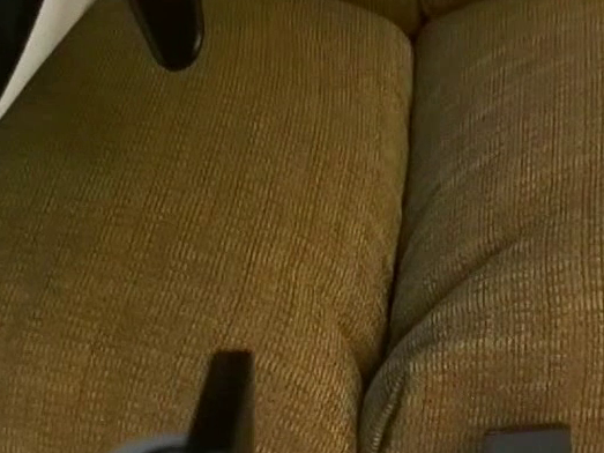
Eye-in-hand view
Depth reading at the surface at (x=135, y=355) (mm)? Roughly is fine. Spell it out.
five hundred ten millimetres
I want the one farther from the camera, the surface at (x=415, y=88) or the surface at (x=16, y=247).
the surface at (x=415, y=88)
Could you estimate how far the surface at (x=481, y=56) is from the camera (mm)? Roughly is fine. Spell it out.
six hundred fifty-one millimetres
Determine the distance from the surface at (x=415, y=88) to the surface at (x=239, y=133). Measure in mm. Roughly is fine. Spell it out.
one hundred seventy-four millimetres
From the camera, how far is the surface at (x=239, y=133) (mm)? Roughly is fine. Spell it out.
five hundred ninety millimetres
